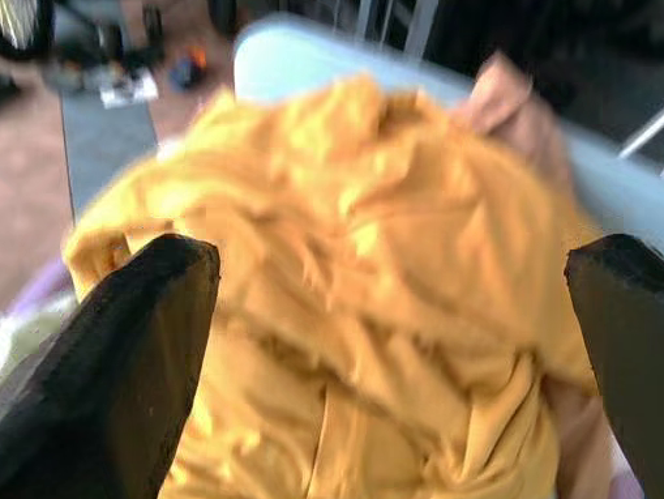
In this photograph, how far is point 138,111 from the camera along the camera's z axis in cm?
117.3

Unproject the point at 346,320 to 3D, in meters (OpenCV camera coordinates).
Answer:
(0.006, 0.029, 0.218)

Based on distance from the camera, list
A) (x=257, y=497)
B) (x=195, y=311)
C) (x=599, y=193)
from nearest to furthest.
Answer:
(x=195, y=311)
(x=257, y=497)
(x=599, y=193)

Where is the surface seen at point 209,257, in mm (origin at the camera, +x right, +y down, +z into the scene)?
(-23, 2, 99)

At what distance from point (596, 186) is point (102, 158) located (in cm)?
100.8

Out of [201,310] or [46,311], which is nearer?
[201,310]

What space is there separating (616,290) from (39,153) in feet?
3.940

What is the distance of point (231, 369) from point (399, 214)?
9.1 cm

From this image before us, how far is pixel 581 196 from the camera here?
0.318 meters

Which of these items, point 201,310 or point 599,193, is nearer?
point 201,310

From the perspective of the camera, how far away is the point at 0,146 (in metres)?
1.082

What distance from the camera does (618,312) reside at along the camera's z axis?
0.276 feet

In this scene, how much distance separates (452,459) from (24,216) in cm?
101.1

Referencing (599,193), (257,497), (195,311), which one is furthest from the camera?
(599,193)

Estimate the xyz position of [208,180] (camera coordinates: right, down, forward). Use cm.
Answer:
(-5.3, -2.9, 22.6)

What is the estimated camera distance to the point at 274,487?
204 mm

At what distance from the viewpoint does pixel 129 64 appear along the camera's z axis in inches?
49.02

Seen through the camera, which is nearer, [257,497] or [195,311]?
[195,311]

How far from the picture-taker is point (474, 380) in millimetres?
226

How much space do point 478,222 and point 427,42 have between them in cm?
90.5

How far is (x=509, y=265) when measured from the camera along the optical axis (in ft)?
0.731

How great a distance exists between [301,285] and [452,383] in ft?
0.251

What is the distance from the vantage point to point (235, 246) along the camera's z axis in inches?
8.44
